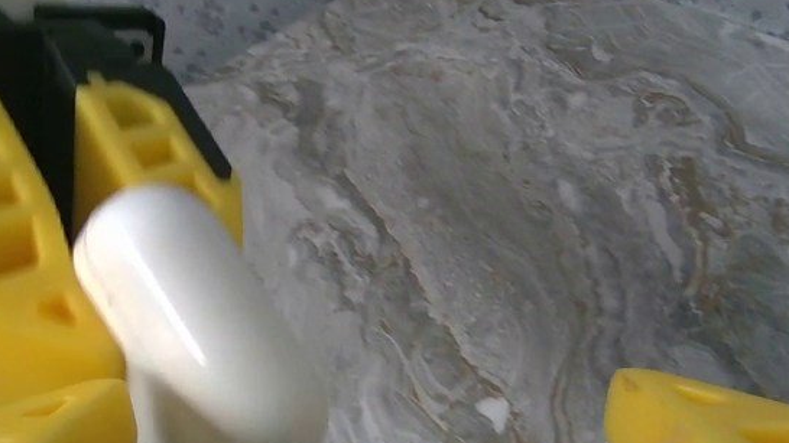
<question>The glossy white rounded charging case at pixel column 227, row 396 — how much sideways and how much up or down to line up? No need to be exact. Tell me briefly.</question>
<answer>About 0.02 meters to the left and 0.00 meters up.</answer>
